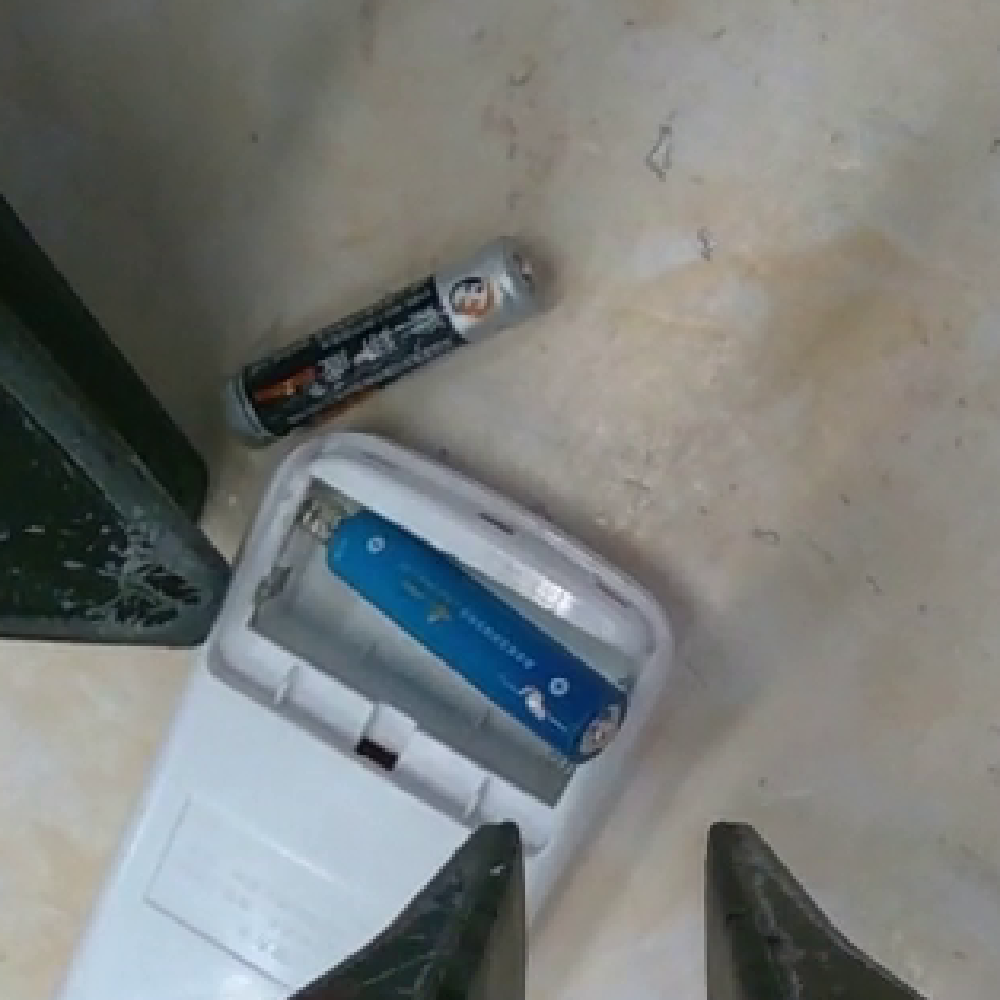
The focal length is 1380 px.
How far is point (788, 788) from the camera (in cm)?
17.9
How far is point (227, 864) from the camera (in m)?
0.179
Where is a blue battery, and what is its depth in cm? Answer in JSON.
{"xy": [402, 574], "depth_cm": 16.5}
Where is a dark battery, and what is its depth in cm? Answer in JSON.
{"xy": [300, 383], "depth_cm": 16.8}
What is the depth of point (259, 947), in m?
0.181
